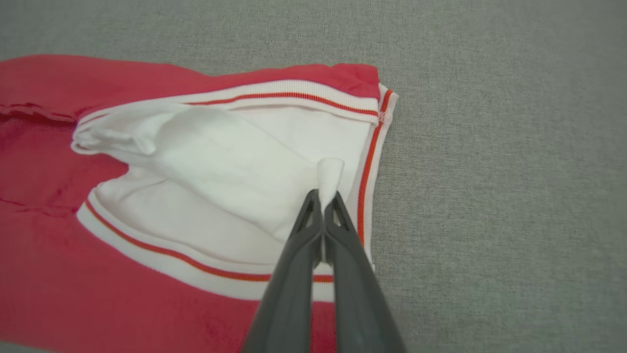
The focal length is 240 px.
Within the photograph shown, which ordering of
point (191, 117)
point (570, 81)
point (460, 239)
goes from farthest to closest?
point (570, 81)
point (460, 239)
point (191, 117)

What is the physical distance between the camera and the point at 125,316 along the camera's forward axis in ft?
0.391

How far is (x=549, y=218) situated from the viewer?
13.6 centimetres

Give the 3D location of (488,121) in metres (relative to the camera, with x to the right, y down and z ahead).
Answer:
(0.114, -0.036, 0.155)

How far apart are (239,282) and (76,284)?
8.9 centimetres

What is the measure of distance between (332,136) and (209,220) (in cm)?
8.1

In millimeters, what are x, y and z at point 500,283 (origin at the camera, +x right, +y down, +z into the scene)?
(101, 58, 127)

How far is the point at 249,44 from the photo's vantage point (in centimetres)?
17.6

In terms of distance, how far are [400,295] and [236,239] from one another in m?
0.091

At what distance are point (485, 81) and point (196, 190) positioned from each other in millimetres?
199

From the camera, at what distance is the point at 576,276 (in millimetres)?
127

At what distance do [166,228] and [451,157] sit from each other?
0.553 ft

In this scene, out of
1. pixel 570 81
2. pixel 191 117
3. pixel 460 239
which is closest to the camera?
pixel 191 117

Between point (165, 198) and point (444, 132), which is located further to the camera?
point (444, 132)

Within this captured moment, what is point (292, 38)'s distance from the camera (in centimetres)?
17.8

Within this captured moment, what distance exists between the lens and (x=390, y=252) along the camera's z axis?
0.131m

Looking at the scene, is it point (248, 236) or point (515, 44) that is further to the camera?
point (515, 44)

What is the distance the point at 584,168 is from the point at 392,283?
0.146 metres

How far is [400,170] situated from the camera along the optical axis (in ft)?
0.473

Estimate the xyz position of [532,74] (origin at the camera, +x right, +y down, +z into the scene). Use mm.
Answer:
(160, -74, 169)

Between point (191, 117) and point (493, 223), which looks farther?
point (493, 223)

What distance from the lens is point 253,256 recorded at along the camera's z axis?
4.94 inches

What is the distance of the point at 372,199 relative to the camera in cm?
13.3
